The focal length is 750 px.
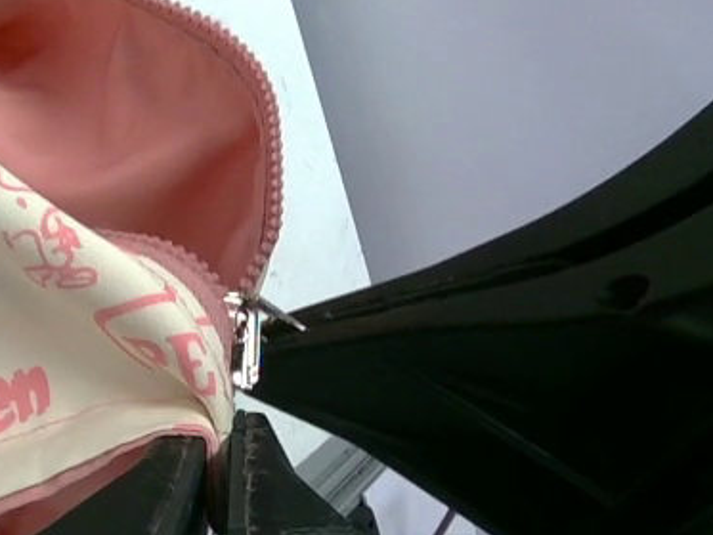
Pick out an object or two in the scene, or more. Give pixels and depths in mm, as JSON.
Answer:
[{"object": "silver zipper slider", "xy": [245, 337], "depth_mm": 160}, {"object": "hem fabric", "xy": [169, 432], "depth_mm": 123}]

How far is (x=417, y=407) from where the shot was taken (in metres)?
0.163

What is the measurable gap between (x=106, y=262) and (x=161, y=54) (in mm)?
80

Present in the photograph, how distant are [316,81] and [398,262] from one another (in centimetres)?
18.3

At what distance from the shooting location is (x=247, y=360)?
160 millimetres

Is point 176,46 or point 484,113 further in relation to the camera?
point 484,113

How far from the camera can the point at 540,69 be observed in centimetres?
63.9

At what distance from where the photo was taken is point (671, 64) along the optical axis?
1.979 ft

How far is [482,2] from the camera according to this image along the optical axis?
0.645 m

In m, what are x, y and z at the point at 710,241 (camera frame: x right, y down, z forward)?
(0.058, -0.004, 0.134)

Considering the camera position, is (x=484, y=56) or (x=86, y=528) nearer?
(x=86, y=528)

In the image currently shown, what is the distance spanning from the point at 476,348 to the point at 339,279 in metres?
0.474

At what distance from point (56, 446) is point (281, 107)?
488 mm

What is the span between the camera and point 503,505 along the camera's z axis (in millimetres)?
168

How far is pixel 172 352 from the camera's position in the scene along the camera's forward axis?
0.450ft

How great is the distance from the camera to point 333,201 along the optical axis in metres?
0.644

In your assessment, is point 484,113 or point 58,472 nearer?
point 58,472

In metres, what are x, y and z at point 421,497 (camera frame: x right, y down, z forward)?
(0.058, 0.207, 0.671)
